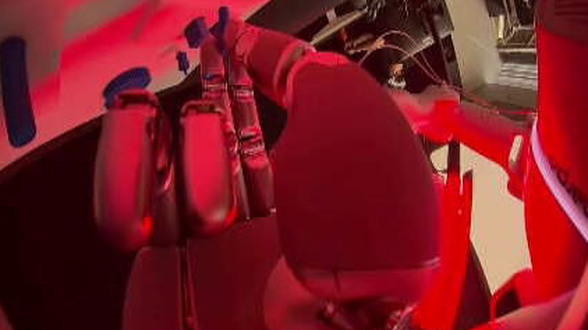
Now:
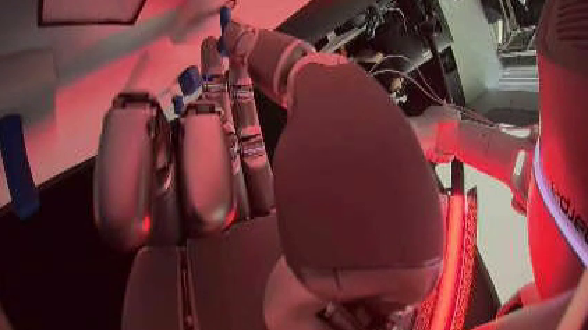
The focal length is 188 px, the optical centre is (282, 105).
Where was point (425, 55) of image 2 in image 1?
[426, 40]
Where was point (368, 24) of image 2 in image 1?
[369, 6]
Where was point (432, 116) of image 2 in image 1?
[432, 95]
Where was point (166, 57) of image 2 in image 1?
[176, 1]
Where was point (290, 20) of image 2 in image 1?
out of view
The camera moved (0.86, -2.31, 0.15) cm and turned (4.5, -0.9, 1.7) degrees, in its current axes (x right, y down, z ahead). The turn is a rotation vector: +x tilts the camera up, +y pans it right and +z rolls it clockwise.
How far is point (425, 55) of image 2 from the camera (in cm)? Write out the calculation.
Same point in image 1: (426, 40)
Lens distortion: too large to triangulate
Estimated depth: about 115.0 cm
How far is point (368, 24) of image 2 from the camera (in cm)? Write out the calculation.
Same point in image 1: (369, 6)
Lens distortion: too large to triangulate
Estimated depth: about 126.7 cm
